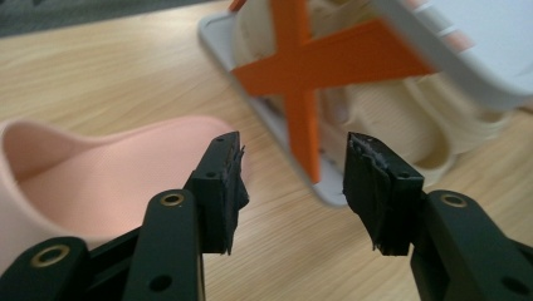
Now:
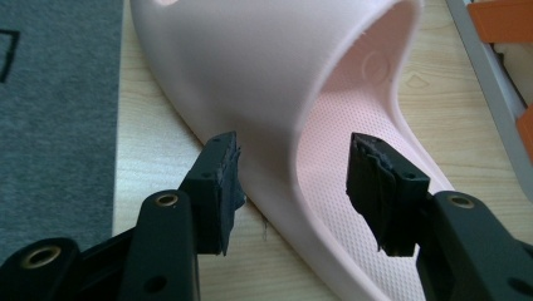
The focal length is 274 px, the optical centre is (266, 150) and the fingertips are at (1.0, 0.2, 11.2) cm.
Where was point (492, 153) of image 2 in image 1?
[284, 182]
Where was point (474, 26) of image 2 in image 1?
[243, 86]
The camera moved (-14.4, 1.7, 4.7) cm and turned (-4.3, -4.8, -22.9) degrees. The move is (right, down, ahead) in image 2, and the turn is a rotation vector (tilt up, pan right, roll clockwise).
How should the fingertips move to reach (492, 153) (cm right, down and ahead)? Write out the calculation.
Same point in image 1: (284, 182)
Lens distortion: small
Without the rotation = (284, 182) rotated by (4.3, 4.8, 22.9) degrees = (297, 171)
Disparity in x = 297 − 492 = -195 px
Pixels from centre = 297 − 266 = 31 px
Depth = (focal length × move right − pixels from centre × move ahead) ÷ disparity = (274 × (-14.4) − 31 × 4.7) ÷ (-195) = (-3945.6 − 145.7) ÷ (-195) = -4091.3 ÷ (-195) = 21.0 cm
Right of the camera ≈ 17.5 cm
Down from the camera ≈ 0.2 cm
From the fingertips = (right, down, depth) − fingertips = (17.5, 0.2, 21.0) − (1.0, 0.2, 11.2) = (16.5, 0.0, 9.8) cm
Would the fingertips close on that exact spot? no
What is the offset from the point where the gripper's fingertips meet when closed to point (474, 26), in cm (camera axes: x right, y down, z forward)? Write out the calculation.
Same point in image 1: (243, 86)
Lens distortion: small
Without the rotation = (243, 86) rotated by (4.3, 4.8, 22.9) degrees = (297, 65)
Disparity in x = 297 − 474 = -177 px
Pixels from centre = 297 − 266 = 31 px
Depth = (focal length × move right − pixels from centre × move ahead) ÷ disparity = (274 × (-14.4) − 31 × 4.7) ÷ (-177) = (-3945.6 − 145.7) ÷ (-177) = -4091.3 ÷ (-177) = 23.1 cm
Right of the camera ≈ 17.7 cm
Down from the camera ≈ -10.6 cm
From the fingertips = (right, down, depth) − fingertips = (17.7, -10.6, 23.1) − (1.0, 0.2, 11.2) = (16.7, -10.8, 11.9) cm
Would the fingertips close on that exact spot? no
